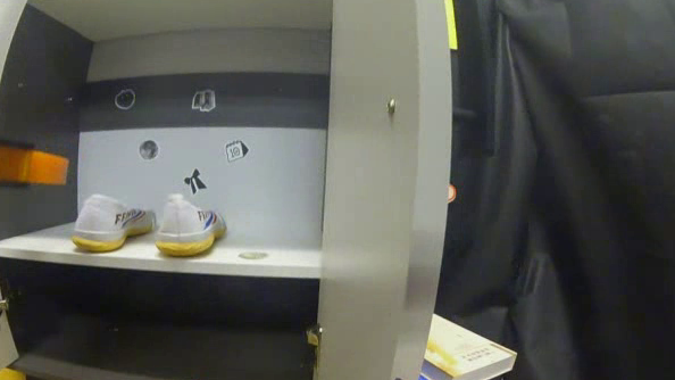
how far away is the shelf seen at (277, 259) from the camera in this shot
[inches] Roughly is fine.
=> Approx. 16 inches.
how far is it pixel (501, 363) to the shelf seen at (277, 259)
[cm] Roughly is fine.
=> Approx. 52 centimetres.
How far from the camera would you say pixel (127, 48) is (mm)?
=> Approx. 598 millimetres.
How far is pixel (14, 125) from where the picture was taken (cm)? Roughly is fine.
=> Approx. 37 centimetres.
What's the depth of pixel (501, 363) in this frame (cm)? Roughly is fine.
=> Approx. 59 centimetres.
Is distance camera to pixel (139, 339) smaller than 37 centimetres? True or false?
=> False.
